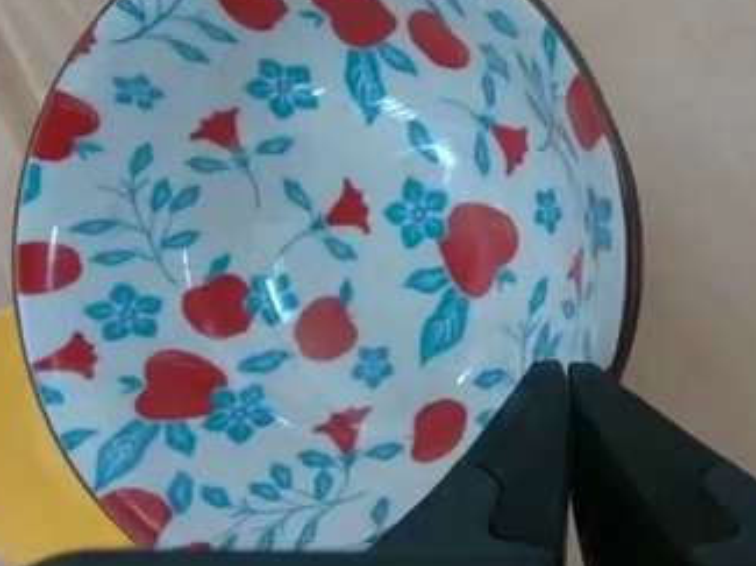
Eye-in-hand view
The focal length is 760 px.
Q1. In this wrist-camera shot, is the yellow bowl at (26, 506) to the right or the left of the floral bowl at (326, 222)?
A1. left

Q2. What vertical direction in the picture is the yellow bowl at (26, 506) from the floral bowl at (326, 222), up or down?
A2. down

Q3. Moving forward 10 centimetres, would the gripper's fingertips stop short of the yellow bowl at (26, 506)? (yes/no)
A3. Yes

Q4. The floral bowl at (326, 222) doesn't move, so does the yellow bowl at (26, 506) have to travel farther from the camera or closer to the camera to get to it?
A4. closer

